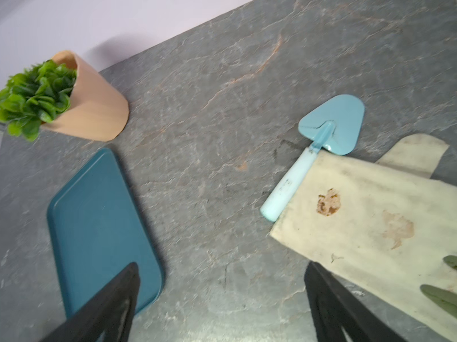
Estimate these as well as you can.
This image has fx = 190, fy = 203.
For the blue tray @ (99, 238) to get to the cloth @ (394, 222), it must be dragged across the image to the right.
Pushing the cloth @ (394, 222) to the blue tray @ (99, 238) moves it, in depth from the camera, farther
